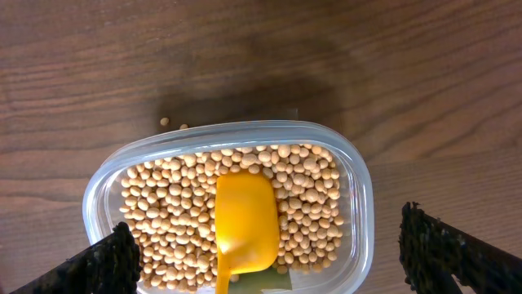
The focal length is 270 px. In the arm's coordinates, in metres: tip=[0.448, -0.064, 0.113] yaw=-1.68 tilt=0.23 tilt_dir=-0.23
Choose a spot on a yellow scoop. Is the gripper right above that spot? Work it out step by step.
Yellow scoop: at (247, 225)
Going straight down, the gripper lands at: (255, 183)
Offset right in the image ≈ -0.006 m
Offset up in the image ≈ -0.023 m
Image right, in the arm's axes = (cos(yaw), sin(yaw)) = (cos(-1.68), sin(-1.68)) = (-0.109, -0.994)
Image up, in the arm's axes = (-sin(yaw), cos(yaw)) = (0.994, -0.109)
Move = offset right × image right + offset up × image up = -0.006 × (-0.109, -0.994) + (-0.023) × (0.994, -0.109) = (-0.022, 0.008) m
Goal = tip + move = (0.448, -0.064) + (-0.022, 0.008) = (0.426, -0.056) m
Length of the move = √((-0.022)² + 0.008²) = 0.023 m
Lined up (within 0.02 m)? 0.023 ≥ 0.02, so no
